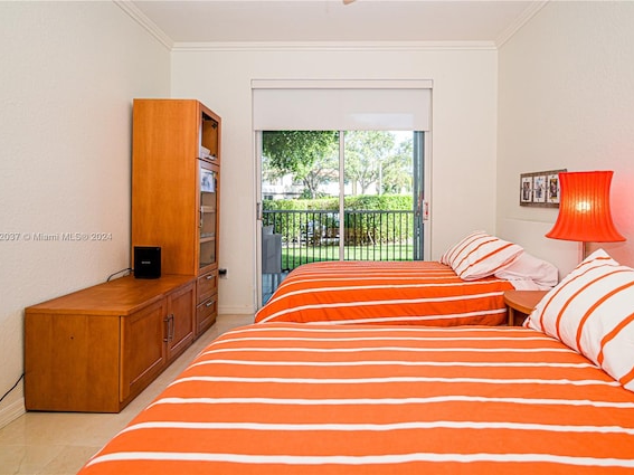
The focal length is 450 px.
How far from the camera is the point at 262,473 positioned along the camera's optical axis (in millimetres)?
847

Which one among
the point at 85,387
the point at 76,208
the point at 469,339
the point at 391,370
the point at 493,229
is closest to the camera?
the point at 391,370

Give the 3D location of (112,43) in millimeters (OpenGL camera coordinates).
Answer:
(-1487, 1416, -3314)

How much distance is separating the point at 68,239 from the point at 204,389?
2.02 metres

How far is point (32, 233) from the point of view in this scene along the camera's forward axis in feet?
8.06

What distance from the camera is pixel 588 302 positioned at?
1.52 metres

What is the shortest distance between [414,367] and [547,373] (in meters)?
0.39

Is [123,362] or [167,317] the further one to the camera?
[167,317]

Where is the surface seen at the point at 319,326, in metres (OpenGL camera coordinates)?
(0.01, -0.37, -1.85)

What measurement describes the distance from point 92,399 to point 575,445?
2289 millimetres

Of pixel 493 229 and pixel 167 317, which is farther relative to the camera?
pixel 493 229

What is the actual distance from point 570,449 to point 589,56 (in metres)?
2.70

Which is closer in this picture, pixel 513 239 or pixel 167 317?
pixel 167 317

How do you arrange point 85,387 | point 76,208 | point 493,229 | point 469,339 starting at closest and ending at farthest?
point 469,339 < point 85,387 < point 76,208 < point 493,229

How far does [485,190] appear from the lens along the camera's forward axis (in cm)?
444

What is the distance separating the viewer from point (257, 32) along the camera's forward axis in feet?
13.5

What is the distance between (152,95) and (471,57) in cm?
301

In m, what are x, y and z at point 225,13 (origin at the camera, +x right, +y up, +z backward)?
(-0.75, 1.83, -3.71)

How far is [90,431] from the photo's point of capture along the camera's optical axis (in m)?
2.20

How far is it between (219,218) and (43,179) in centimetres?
191

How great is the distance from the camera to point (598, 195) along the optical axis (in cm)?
225

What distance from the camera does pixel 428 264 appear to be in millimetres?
3521

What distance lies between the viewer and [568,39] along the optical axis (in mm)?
3044
